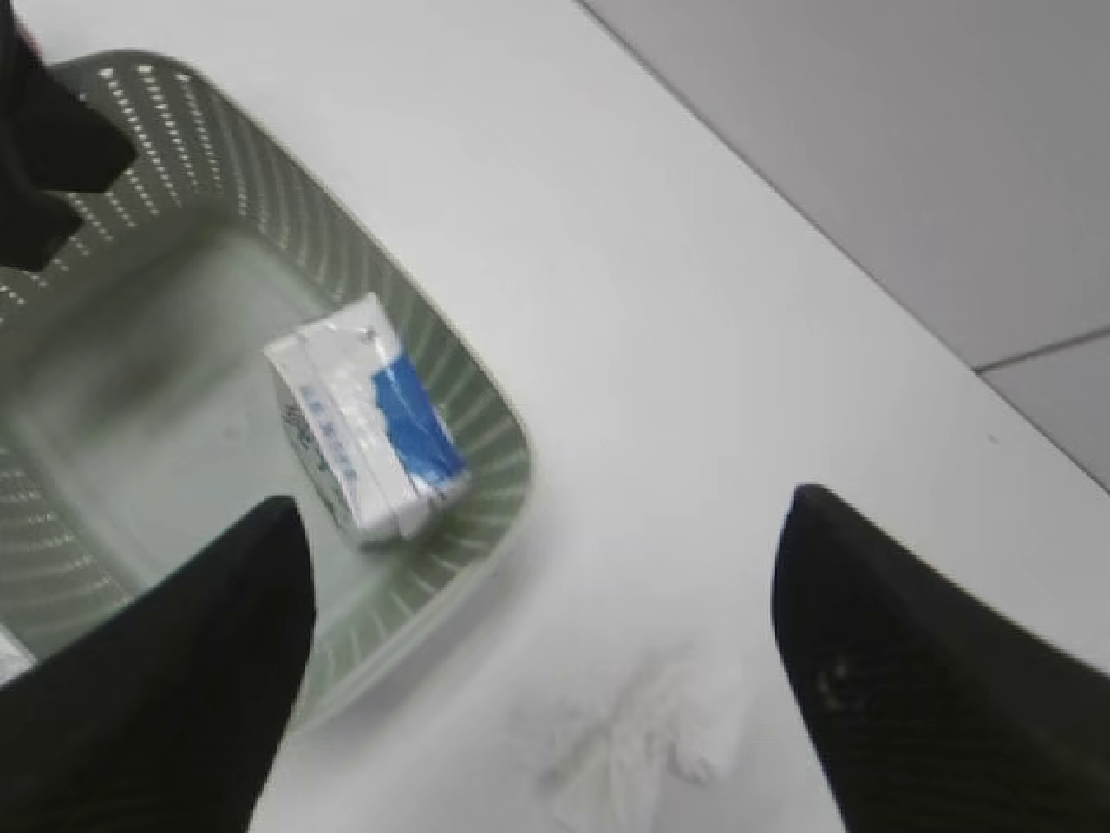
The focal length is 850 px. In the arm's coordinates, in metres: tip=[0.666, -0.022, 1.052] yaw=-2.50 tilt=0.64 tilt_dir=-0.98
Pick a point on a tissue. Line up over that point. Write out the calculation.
Tissue: pixel (651, 738)
Going straight down, the gripper lands at: (518, 564)
Offset right in the picture ≈ 0.056 m
Offset up in the picture ≈ -0.072 m
Picture right, in the arm's axes = (cos(yaw), sin(yaw)) = (cos(-2.50), sin(-2.50)) = (-0.801, -0.598)
Picture up, in the arm's axes = (-sin(yaw), cos(yaw)) = (0.598, -0.801)
Move = offset right × picture right + offset up × picture up = 0.056 × (-0.801, -0.598) + (-0.072) × (0.598, -0.801) = (-0.088, 0.024) m
Target = tip + move = (0.666, -0.022) + (-0.088, 0.024) = (0.578, 0.002) m
Distance to move = √((-0.088)² + 0.024²) = 0.091 m
Lined up before moving (within 0.02 m)? 0.091 ≥ 0.02, so no
